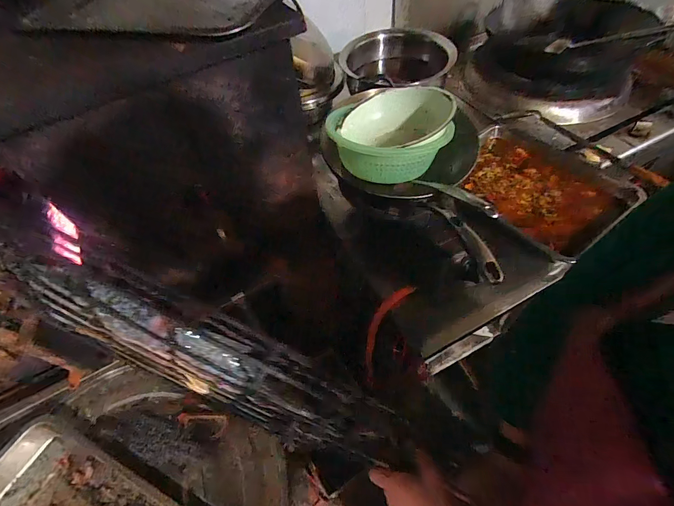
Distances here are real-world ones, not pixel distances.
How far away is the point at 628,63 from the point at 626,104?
115 mm

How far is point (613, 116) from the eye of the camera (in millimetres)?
1026

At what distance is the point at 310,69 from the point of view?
0.883 metres

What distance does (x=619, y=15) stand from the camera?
110.2 centimetres

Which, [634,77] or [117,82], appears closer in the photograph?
[117,82]

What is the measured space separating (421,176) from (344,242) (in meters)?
0.205

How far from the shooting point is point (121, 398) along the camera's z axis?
0.642m

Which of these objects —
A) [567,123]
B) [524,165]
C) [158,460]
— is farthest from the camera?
[567,123]

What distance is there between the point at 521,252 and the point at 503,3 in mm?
1042

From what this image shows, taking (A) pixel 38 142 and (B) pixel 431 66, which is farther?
(B) pixel 431 66

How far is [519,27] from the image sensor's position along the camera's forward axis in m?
1.285

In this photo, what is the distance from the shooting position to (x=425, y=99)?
73.5cm

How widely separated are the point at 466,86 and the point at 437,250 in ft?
2.502

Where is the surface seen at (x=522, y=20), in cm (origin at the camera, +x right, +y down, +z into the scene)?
(68.8, -86.4, 125.1)

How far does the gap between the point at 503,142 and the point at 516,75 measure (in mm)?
347

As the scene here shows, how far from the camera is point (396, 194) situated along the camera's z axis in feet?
2.039

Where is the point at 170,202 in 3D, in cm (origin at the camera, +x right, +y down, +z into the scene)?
(-29.6, -8.9, 59.7)

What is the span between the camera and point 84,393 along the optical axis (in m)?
0.650

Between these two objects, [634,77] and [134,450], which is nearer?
[134,450]

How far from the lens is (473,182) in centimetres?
83.1

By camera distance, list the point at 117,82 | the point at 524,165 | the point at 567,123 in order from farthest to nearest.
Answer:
the point at 567,123, the point at 524,165, the point at 117,82

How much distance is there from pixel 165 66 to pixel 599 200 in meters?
0.884

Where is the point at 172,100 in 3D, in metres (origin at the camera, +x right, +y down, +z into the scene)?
(-0.240, -0.222, 0.489)
